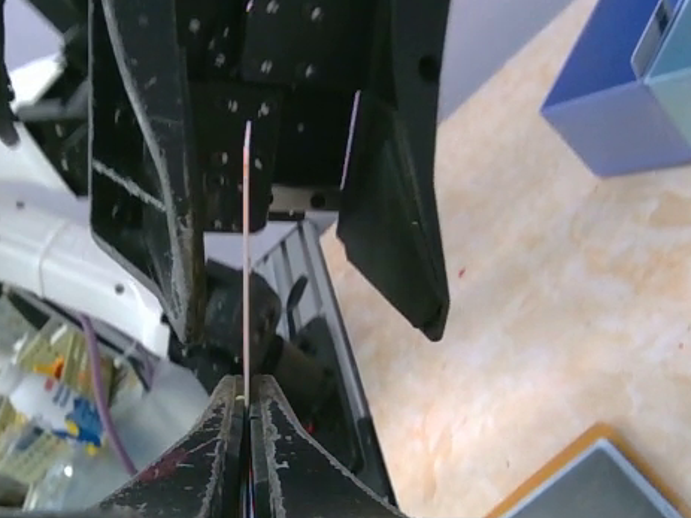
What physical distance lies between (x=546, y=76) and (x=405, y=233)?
506 mm

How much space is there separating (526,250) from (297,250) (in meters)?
0.338

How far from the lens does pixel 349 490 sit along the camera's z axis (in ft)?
0.268

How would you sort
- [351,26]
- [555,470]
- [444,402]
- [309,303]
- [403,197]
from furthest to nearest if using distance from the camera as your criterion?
[309,303] > [444,402] > [555,470] > [351,26] > [403,197]

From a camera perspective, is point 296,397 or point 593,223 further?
point 296,397

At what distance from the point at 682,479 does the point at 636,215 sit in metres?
0.185

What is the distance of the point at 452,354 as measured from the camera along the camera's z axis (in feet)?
1.559

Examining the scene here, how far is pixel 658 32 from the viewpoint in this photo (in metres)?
0.415

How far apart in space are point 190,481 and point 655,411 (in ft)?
1.050

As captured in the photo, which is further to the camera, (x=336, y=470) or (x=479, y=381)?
(x=479, y=381)

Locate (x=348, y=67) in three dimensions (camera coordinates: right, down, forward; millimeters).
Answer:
(0, -60, 208)

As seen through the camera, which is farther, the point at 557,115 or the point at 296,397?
the point at 296,397

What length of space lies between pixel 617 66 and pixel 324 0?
0.359 m

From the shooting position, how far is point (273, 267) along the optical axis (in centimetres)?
78.7

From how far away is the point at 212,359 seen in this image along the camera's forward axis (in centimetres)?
45.9

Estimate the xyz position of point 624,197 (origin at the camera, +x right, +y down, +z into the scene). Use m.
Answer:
(0.184, -0.040, 0.457)

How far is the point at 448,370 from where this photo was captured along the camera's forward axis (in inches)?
18.36

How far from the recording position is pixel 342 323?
1.997 ft

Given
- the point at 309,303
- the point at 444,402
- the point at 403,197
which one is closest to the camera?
the point at 403,197

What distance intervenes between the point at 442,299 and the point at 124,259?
0.296ft

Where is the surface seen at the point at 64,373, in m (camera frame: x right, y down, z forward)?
(-0.384, 0.157, 0.838)

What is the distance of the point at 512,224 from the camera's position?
1.713 ft

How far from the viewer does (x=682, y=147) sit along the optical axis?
1.387 ft
